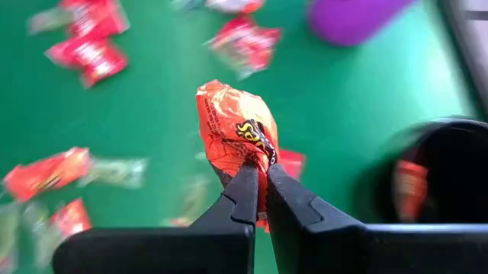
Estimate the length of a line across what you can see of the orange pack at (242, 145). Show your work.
Real span ≈ 3.3 cm
Edge pixels: (206, 150), (277, 141)
Span in pixels = √((277 - 206)² + (150 - 141)²) = 72 px
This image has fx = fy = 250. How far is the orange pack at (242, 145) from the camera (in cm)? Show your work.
Depth = focal length · real span / span in pixels = 250 · 3.3 / 72 = 11.5 cm
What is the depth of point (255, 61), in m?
0.361
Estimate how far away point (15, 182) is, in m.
0.276
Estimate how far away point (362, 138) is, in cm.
34.2
